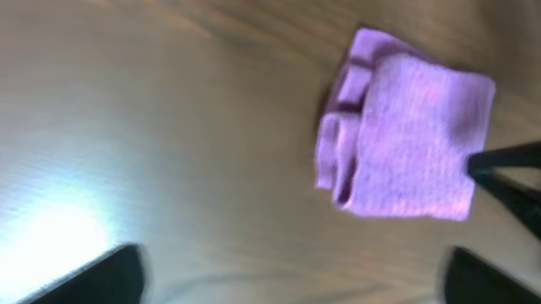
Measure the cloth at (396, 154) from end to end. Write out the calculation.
Physical size ≈ 15.1 cm
Endpoints: (383, 216), (419, 53)
Apparent size = √((419 - 383)² + (216 - 53)²) = 167 px
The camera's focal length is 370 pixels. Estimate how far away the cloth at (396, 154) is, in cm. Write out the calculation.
Depth = focal length × physical size / apparent size = 370 × 15.1 / 167 = 33.5 cm
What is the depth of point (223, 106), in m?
0.29
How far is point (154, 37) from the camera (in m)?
0.27
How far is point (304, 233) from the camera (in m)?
0.32
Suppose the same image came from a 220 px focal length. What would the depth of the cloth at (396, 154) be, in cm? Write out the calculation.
Depth = focal length × physical size / apparent size = 220 × 15.1 / 167 = 19.9 cm
